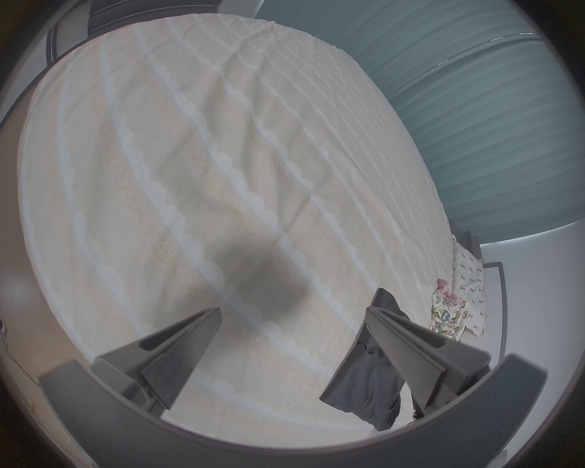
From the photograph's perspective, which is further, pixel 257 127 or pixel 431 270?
pixel 431 270

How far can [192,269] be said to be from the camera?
0.118 metres

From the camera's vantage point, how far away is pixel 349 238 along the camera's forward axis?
0.751 feet

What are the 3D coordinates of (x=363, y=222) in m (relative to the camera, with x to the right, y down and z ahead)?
(0.122, -0.019, 0.254)

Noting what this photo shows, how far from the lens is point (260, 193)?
0.165 m

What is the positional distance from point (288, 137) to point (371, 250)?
22.4cm

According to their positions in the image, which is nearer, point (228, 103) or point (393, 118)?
point (228, 103)

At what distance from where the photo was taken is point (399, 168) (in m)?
0.431

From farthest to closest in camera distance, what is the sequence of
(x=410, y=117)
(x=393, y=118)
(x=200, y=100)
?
(x=410, y=117) > (x=393, y=118) > (x=200, y=100)

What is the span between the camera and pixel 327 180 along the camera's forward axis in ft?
0.738

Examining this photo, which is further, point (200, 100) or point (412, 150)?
point (412, 150)

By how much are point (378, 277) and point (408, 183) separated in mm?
397

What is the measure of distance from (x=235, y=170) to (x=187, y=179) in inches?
1.96

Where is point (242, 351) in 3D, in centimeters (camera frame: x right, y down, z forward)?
(-4.7, 11.1, 12.5)

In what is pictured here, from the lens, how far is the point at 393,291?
0.280 metres

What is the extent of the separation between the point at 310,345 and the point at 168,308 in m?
0.157

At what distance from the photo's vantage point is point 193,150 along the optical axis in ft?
0.428

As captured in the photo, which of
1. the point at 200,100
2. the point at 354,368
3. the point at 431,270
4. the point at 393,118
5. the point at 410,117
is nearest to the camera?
the point at 200,100

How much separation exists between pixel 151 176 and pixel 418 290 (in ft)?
1.905

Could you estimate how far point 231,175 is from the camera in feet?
0.494

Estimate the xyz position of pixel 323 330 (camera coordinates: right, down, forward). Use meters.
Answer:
(0.040, 0.122, 0.178)

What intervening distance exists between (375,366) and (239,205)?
1.054ft

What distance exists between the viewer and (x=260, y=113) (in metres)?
0.182
